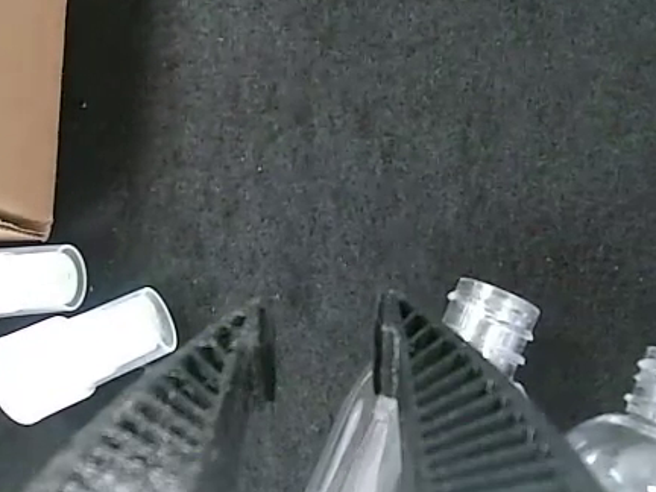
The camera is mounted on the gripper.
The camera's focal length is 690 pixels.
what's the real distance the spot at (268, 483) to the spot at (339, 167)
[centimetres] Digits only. 8.3
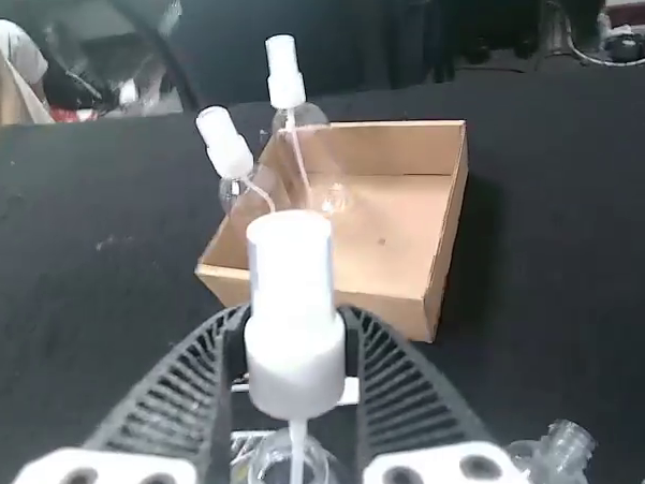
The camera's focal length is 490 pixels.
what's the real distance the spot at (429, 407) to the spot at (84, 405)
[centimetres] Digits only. 31.3
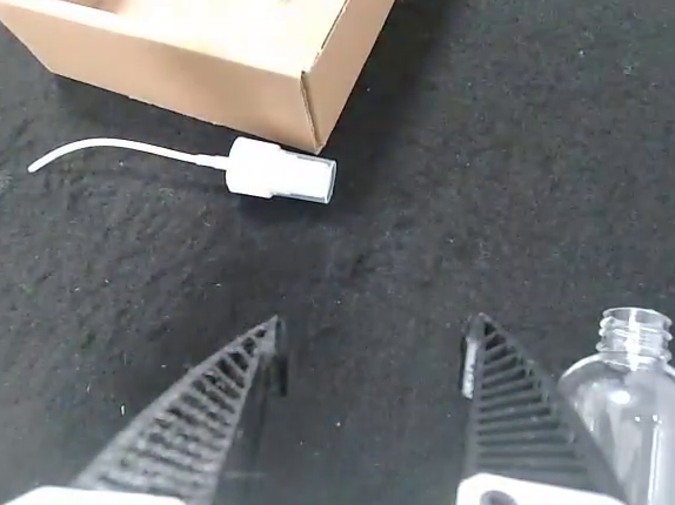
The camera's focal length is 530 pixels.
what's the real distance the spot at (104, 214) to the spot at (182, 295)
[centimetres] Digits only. 5.3
